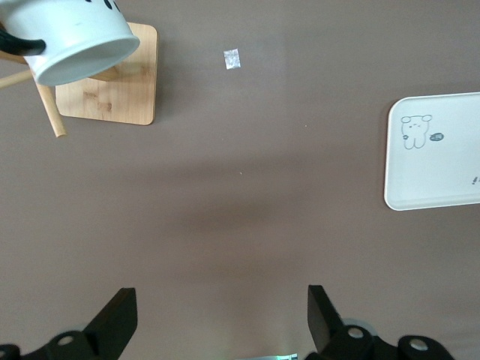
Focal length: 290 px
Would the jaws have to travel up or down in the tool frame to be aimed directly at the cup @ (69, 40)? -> Up.
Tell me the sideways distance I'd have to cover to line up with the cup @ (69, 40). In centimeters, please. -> Left by 12.0cm.
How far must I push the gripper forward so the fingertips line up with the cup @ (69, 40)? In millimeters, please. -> 67mm.
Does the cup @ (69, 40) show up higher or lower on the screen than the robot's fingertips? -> Higher.
